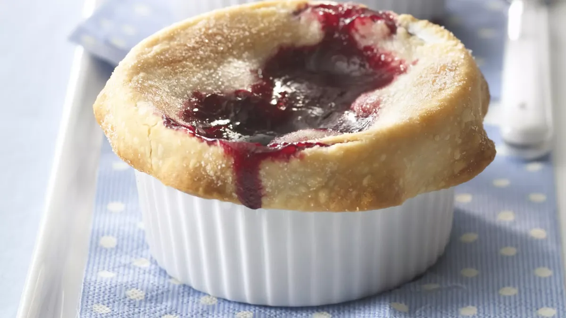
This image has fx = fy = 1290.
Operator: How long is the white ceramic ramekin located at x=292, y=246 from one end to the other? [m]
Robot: 0.087 meters.
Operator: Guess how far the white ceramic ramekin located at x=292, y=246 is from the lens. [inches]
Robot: The white ceramic ramekin located at x=292, y=246 sits about 14.5 inches away.
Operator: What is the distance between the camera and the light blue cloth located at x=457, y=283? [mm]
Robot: 389 millimeters or so.
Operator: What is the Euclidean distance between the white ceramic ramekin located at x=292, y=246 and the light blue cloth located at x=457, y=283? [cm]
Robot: Roughly 5.5 centimeters in a straight line.
